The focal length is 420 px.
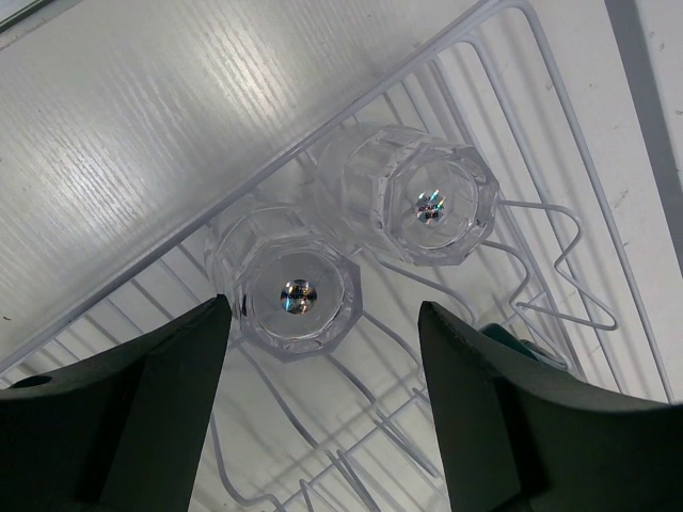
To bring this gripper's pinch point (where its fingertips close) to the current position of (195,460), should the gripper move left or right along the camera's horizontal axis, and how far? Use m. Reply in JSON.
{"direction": "left", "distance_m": 0.036}

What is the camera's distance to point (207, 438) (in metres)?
0.260

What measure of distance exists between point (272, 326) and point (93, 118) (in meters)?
0.135

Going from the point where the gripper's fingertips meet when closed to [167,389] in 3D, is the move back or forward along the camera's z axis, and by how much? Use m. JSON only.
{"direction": "back", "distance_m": 0.051}

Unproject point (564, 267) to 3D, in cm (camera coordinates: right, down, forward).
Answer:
(16.3, 0.6, 30.2)

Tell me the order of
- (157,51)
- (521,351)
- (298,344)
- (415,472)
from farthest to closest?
(415,472)
(521,351)
(157,51)
(298,344)

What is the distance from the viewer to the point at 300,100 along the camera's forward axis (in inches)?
8.51

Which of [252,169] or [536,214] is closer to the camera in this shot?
[252,169]

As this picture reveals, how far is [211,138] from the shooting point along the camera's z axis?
0.688 ft

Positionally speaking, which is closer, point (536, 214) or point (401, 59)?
point (401, 59)

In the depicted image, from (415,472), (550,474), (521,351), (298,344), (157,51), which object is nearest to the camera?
(550,474)

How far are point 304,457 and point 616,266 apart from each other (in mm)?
272

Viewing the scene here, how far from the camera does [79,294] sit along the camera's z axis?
214 millimetres

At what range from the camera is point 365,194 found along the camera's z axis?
0.506 feet

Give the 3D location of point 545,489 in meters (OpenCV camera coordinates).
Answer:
(0.032, 0.036, 0.064)

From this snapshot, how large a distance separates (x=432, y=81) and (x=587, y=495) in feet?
0.728

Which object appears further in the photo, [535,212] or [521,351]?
[535,212]

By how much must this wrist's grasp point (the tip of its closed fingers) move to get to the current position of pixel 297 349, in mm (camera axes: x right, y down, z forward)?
(-10, 15, 3)

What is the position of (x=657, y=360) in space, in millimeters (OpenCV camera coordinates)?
(281, 90, 365)

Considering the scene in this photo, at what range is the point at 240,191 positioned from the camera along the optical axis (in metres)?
0.221

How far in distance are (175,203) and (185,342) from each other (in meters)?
0.125

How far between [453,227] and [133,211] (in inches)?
6.13

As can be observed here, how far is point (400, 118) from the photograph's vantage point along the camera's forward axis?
234 millimetres

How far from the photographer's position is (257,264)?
14.2 cm

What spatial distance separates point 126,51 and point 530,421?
0.215m

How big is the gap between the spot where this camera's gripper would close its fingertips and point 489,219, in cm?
7.3

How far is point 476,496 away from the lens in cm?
9.0
